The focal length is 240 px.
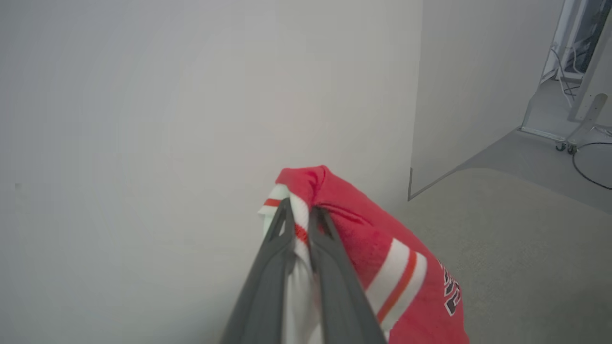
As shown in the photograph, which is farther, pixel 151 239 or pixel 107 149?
pixel 151 239

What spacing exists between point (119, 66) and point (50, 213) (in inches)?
8.31

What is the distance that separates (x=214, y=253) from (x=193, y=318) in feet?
0.544

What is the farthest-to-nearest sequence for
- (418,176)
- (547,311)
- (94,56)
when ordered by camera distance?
(418,176) → (547,311) → (94,56)

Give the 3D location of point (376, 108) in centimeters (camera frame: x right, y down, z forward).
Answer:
(15.4, -12.1, 49.7)

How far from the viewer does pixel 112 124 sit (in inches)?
11.23

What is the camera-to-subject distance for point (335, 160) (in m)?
0.499

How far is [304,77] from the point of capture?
38.9 centimetres

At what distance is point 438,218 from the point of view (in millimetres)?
515

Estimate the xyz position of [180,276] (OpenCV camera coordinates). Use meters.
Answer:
(-0.224, 0.204, 0.423)

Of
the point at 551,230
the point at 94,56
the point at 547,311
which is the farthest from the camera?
the point at 551,230

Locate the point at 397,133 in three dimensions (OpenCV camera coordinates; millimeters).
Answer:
(224, -78, 563)

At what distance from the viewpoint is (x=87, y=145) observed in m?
0.280

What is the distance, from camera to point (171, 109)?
1.023 feet

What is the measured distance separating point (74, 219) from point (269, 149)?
0.288 m

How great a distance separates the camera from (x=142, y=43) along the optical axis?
0.889ft

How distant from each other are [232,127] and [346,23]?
257 millimetres

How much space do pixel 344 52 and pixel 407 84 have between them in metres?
0.195

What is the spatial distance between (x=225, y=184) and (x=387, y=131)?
1.231 feet

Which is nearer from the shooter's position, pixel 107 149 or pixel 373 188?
pixel 107 149

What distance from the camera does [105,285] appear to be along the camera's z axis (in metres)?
0.361

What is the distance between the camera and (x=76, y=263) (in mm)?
327

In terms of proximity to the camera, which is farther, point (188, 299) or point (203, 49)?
point (188, 299)
